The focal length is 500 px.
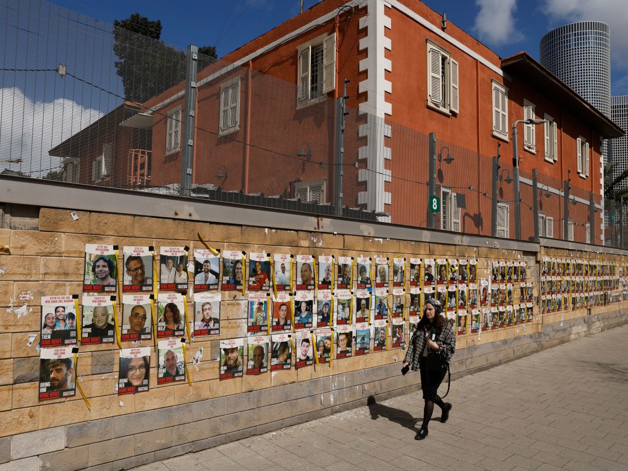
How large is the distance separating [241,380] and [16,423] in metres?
2.21

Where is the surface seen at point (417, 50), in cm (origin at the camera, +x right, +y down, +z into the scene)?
(290, -520, 1427)

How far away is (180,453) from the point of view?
496cm

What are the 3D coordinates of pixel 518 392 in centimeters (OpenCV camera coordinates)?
(331, 254, 827)

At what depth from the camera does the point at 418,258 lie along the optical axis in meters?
8.15

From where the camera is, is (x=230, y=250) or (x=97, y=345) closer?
(x=97, y=345)

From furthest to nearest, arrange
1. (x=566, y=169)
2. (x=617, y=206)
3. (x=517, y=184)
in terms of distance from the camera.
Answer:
1. (x=566, y=169)
2. (x=617, y=206)
3. (x=517, y=184)

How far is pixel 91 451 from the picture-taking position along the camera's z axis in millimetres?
4355

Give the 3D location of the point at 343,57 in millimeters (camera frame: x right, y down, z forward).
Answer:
(796, -4790, 13583)

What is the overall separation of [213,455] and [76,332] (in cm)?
186

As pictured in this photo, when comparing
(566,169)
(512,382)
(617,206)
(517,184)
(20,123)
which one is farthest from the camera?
(566,169)

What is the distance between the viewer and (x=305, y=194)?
21.4ft

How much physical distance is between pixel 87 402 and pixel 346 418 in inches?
132

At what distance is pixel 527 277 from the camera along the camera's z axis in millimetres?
11433

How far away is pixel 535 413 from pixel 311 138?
4.88 m

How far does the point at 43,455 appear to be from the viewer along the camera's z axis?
409 cm

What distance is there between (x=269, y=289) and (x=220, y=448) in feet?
5.81

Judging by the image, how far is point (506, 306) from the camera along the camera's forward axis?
10479 millimetres

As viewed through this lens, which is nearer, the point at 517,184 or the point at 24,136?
the point at 24,136

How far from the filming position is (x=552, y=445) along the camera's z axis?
5.82 m

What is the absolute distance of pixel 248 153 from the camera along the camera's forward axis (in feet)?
19.6

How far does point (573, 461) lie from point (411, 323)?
306 centimetres

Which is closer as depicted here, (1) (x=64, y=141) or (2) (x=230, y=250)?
(1) (x=64, y=141)
